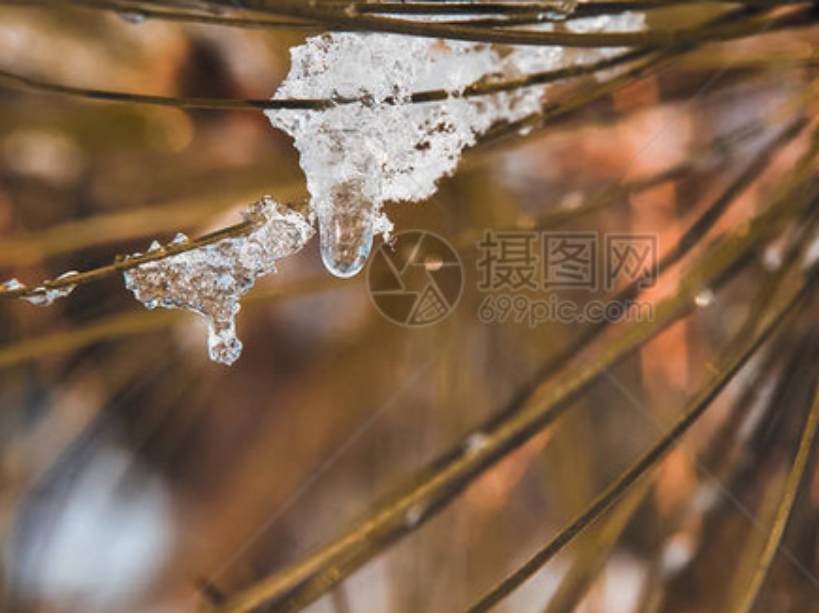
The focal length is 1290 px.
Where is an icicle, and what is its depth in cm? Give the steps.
Position in the image: (221, 273)
Endpoints: (151, 309), (305, 219)
Apparent size = sqrt((305 - 151)^2 + (309 - 219)^2) = 178 px
Real size: about 1.8 cm
Distance = focal length * real size / apparent size = 1290 * 1.8 / 178 = 13.0 cm
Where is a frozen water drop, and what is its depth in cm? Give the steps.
Position in the image: (349, 202)
Endpoints: (343, 277), (353, 132)
Apparent size = sqrt((353 - 343)^2 + (277 - 132)^2) = 145 px
Real size: about 1.5 cm
Distance = focal length * real size / apparent size = 1290 * 1.5 / 145 = 13.3 cm
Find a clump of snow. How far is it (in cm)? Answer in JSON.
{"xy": [396, 72], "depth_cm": 13.1}
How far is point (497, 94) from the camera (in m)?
0.139
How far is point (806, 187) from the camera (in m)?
0.153
